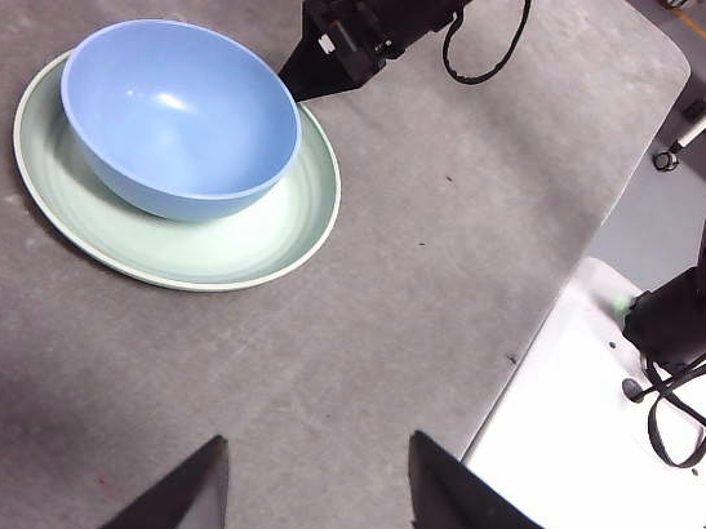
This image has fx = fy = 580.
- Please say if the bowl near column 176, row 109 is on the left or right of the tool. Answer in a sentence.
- Relative to my fingers, the bowl near column 176, row 109 is on my left.
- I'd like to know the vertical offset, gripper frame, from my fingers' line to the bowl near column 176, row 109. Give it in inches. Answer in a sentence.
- For the arm to point straight at the bowl near column 176, row 109, its up/down shift in the gripper's own frame is 2.3 inches up.
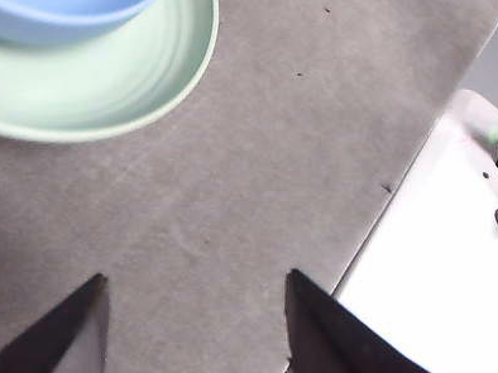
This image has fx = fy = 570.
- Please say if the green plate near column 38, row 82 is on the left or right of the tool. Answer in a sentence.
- Relative to my fingers, the green plate near column 38, row 82 is on my left.
